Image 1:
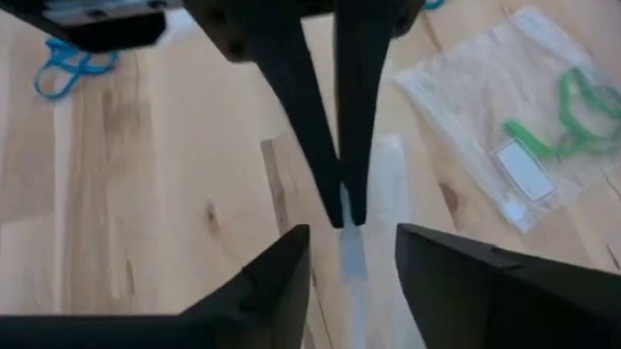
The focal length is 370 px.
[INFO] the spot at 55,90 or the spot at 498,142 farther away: spot at 55,90
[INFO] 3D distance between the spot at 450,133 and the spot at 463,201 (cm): 5.9
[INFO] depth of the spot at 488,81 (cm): 31.9
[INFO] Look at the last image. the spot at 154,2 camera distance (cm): 12.0
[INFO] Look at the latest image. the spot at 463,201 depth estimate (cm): 28.4
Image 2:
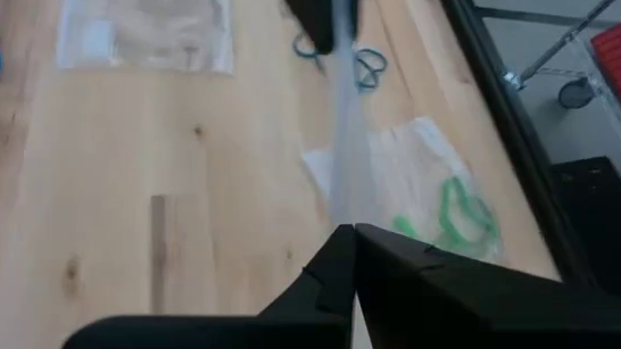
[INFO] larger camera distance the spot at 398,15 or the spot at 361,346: spot at 398,15
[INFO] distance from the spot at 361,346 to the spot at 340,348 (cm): 26.8
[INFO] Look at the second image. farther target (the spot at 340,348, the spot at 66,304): spot at 66,304
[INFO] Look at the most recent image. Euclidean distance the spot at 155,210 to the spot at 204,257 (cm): 5.3
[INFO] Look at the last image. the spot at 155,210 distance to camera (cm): 28.6
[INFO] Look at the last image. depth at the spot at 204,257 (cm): 27.9
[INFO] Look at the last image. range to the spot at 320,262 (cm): 7.7
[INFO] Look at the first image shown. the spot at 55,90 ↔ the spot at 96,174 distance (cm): 10.2
